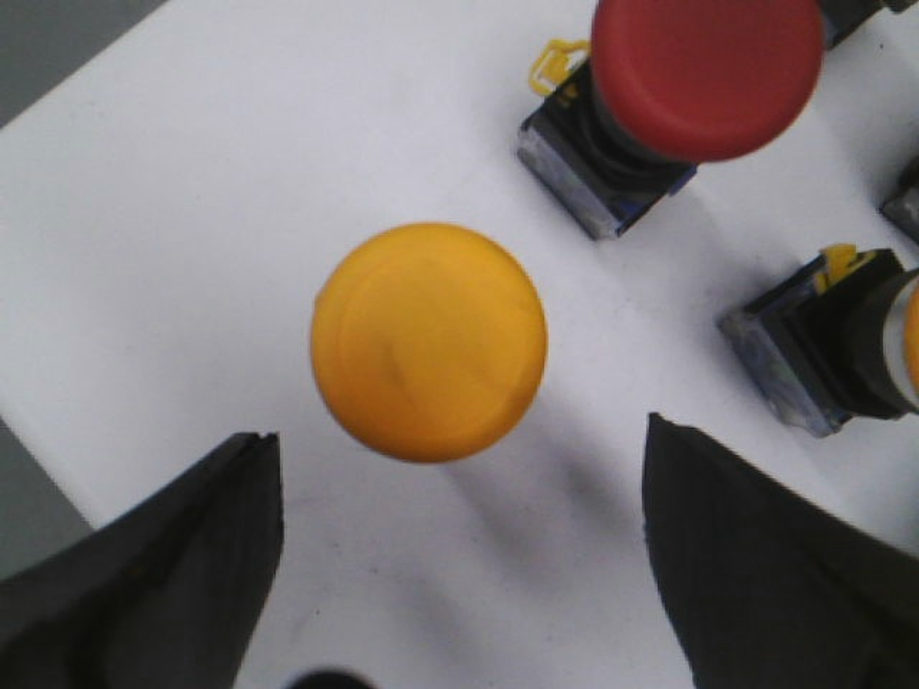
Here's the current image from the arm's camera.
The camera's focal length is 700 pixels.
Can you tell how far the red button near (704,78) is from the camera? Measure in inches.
4.5
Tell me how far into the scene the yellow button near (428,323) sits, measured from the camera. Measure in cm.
11.1
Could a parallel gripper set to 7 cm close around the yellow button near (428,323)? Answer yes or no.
yes
